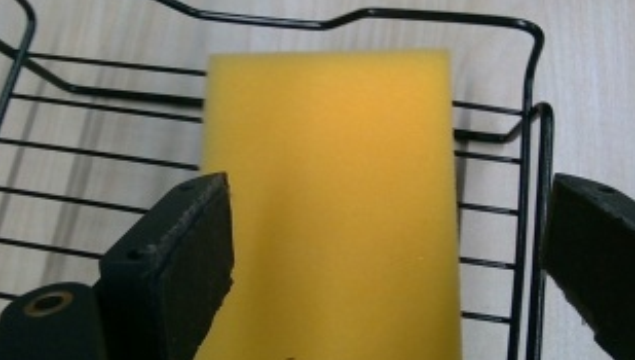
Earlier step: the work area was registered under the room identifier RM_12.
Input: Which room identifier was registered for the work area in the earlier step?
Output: RM_12.
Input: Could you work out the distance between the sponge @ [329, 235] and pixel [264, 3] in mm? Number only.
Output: 133
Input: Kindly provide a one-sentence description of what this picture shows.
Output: A yellow rectangular foam block or sponge rests on a black wire rack above a pale wood-grain surface, with the dark fingers of a gripper visible on either side.
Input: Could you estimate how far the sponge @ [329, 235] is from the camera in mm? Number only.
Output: 115
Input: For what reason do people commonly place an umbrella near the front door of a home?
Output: It is kept there so that it may be taken easily when leaving in rainy weather.
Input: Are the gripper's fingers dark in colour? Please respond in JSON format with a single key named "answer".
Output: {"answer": "yes"}
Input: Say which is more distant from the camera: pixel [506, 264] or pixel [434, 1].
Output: pixel [434, 1]
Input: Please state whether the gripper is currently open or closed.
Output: The gripper is open.
